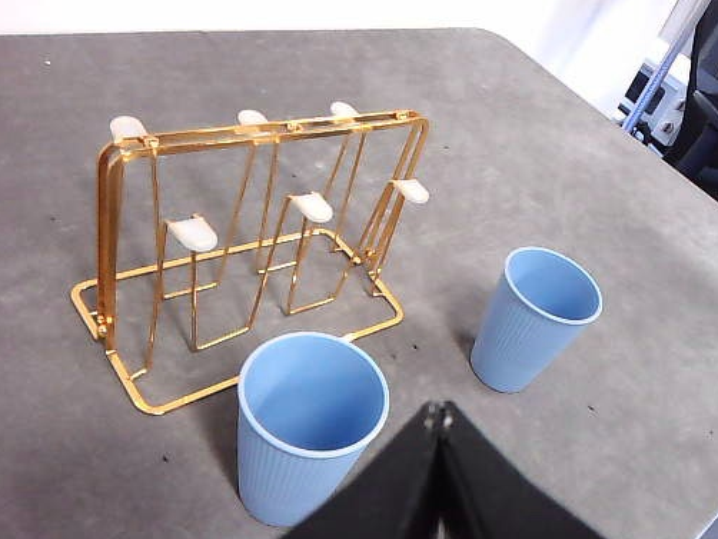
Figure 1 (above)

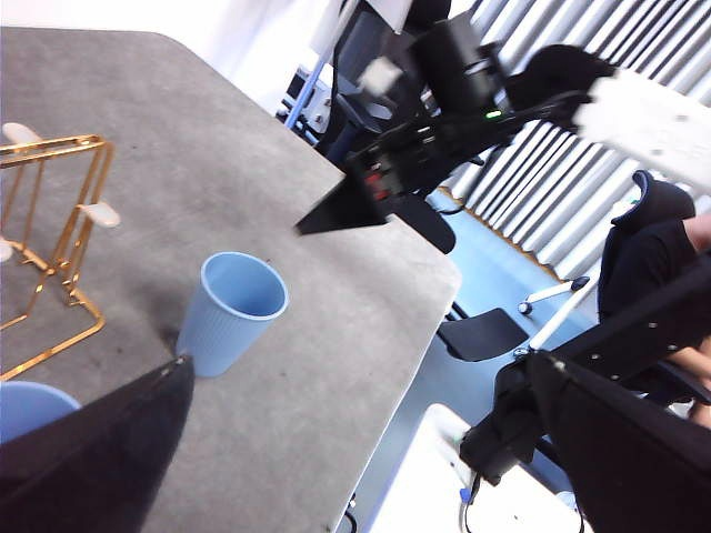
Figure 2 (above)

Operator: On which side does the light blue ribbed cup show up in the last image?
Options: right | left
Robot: left
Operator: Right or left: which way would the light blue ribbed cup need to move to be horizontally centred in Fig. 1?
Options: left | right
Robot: left
